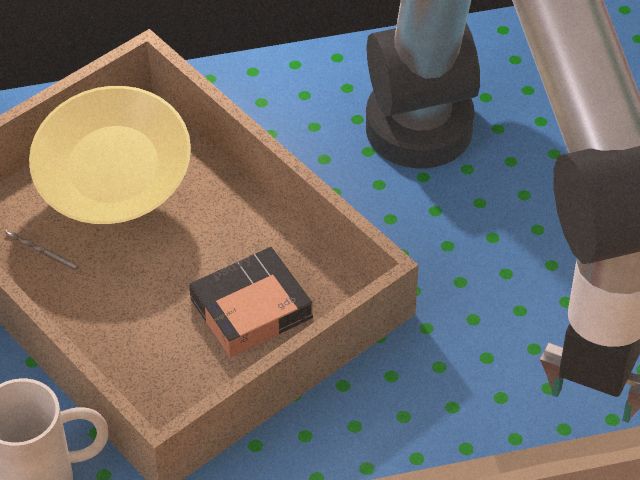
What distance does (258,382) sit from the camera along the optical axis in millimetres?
1614

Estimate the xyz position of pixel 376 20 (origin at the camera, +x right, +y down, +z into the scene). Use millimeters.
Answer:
(67, -259, 2199)

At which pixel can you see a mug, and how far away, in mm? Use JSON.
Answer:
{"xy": [28, 421], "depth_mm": 1610}

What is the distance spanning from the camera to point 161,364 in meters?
1.703

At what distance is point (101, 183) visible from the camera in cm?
176.9

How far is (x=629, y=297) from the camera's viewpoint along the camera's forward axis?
139.0 centimetres

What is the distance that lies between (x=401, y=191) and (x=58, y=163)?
1.102 feet

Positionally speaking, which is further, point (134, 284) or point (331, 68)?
point (331, 68)

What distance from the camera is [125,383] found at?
169.0cm

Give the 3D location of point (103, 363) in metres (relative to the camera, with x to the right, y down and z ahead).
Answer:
(-0.198, 0.113, 1.704)

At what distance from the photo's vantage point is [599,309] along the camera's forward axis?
4.606 ft

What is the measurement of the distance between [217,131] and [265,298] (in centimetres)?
21.2

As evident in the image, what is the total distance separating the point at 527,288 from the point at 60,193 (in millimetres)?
449

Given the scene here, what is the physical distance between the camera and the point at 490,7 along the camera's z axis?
7.301ft

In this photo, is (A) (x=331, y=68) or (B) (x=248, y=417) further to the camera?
(A) (x=331, y=68)

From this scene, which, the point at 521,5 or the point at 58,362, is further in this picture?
the point at 58,362

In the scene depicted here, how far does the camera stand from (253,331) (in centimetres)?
169.7

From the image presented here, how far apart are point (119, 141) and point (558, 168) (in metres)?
0.563
